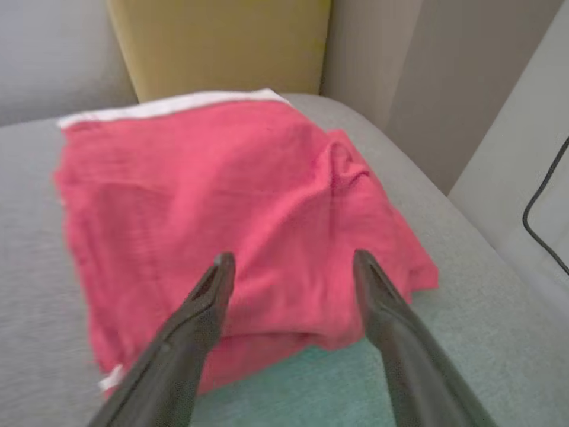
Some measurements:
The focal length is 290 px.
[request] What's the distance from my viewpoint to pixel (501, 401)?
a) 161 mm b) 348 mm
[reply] a
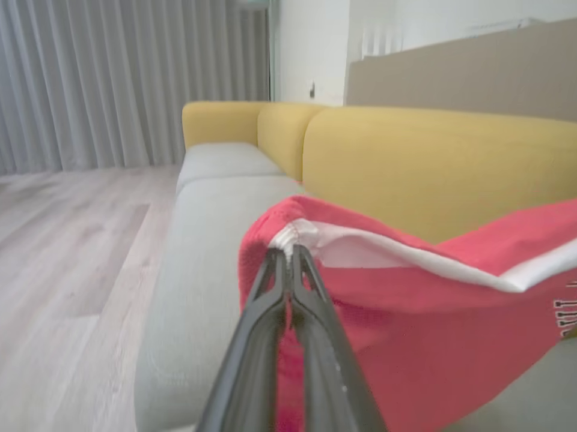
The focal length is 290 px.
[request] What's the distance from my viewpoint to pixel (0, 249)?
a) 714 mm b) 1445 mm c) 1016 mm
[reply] b
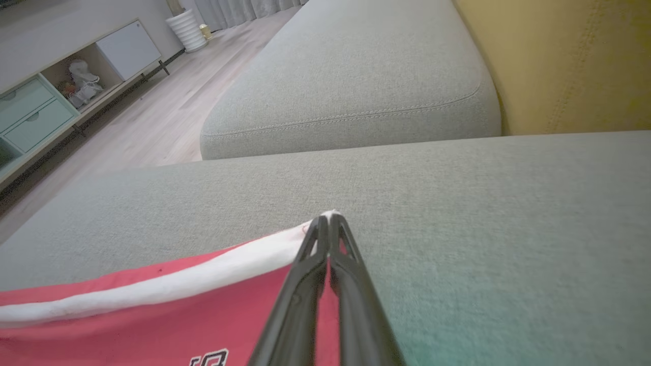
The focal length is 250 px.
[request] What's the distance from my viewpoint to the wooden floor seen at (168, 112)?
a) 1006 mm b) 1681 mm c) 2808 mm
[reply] b
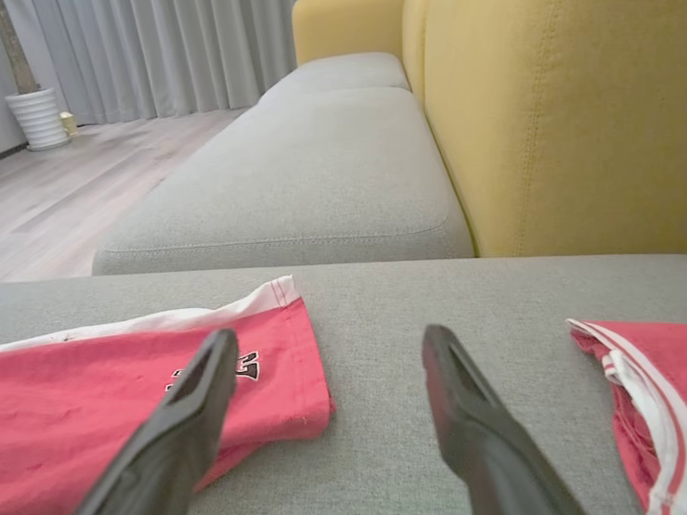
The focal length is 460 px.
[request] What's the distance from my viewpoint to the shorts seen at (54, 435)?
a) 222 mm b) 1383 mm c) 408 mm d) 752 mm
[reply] a
